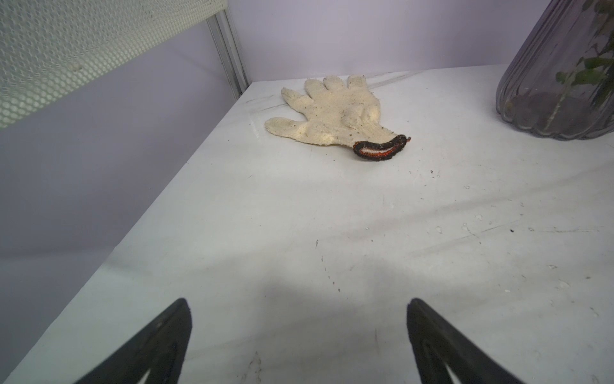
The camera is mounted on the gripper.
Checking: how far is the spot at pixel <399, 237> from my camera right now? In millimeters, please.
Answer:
From the viewpoint of this photo, the spot at pixel <399, 237> is 169 mm away.
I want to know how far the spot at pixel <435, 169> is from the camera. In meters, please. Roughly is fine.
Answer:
The camera sees the spot at pixel <435, 169> at a depth of 0.21 m.
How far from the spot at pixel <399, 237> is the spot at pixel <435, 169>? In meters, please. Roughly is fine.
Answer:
The distance from the spot at pixel <435, 169> to the spot at pixel <399, 237> is 0.08 m.
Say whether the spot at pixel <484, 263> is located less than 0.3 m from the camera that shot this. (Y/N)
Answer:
Y.
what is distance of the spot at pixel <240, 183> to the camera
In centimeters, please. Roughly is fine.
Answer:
The camera sees the spot at pixel <240, 183> at a depth of 24 cm.
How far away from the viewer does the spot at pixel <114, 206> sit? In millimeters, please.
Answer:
The distance between the lens and the spot at pixel <114, 206> is 248 mm.
